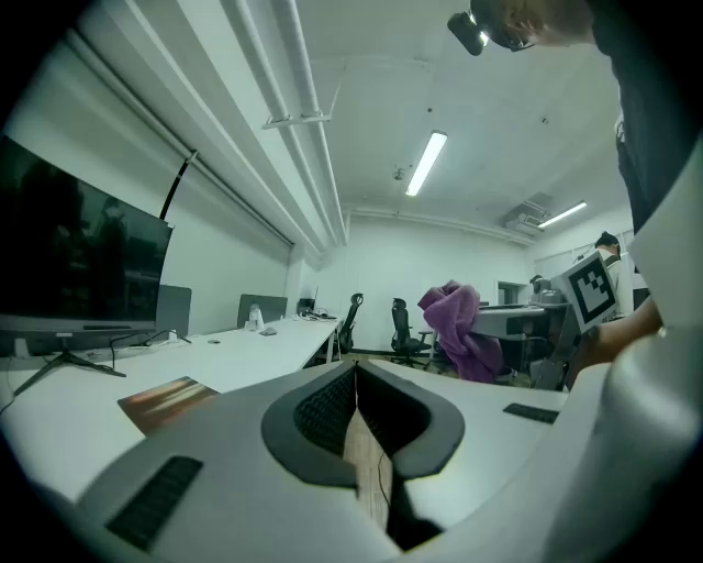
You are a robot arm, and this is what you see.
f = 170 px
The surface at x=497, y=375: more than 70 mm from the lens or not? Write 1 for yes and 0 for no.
1
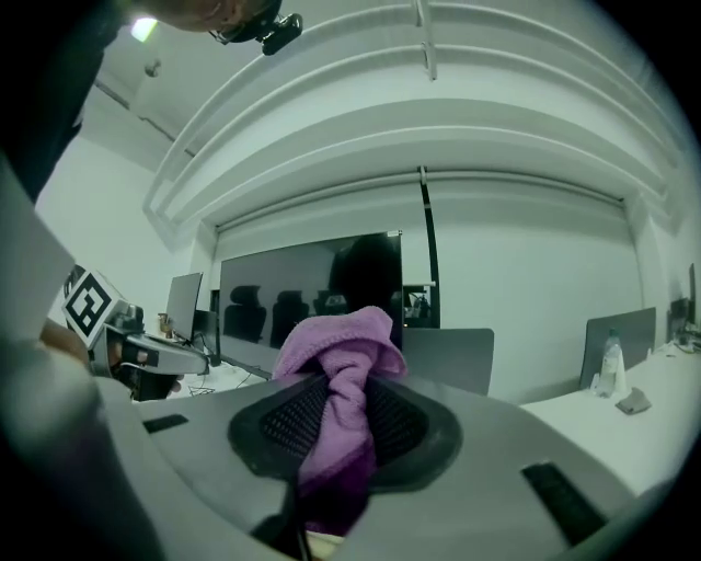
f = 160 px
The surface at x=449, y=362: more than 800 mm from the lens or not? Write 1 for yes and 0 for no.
0
